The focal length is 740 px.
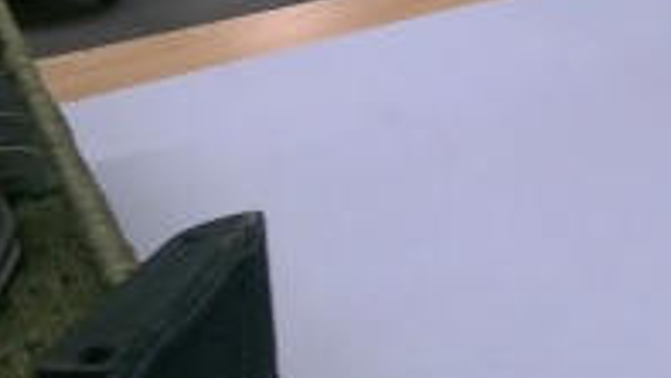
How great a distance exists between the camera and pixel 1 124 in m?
0.356

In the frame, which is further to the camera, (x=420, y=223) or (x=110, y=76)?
(x=110, y=76)

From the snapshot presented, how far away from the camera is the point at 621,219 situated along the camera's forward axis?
353mm

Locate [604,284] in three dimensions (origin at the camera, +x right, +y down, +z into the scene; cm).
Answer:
(12.1, 4.3, 31.9)

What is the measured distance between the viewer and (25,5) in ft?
6.232

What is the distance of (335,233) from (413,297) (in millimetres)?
55

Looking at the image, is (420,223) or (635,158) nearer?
(420,223)

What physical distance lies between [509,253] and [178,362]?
27.9cm

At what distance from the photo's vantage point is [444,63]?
1.572ft

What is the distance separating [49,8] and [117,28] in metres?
0.196

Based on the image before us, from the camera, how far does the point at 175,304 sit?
79 millimetres

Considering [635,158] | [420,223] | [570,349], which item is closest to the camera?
[570,349]

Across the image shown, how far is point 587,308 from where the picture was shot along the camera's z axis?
30.9cm

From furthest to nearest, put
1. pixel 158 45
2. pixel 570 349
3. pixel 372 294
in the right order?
pixel 158 45 → pixel 372 294 → pixel 570 349

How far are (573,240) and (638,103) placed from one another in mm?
142

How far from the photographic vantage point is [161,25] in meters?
1.806

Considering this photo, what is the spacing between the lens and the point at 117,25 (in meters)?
1.820

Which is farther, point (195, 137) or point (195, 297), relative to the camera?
point (195, 137)

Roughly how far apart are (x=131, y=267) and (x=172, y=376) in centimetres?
10.2

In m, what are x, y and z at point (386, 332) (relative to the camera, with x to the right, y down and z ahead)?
(0.022, 0.059, 0.306)

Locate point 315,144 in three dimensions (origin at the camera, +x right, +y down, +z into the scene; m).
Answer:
(-0.009, -0.024, 0.411)

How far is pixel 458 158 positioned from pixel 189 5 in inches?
63.15

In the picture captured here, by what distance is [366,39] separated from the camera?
19.87 inches
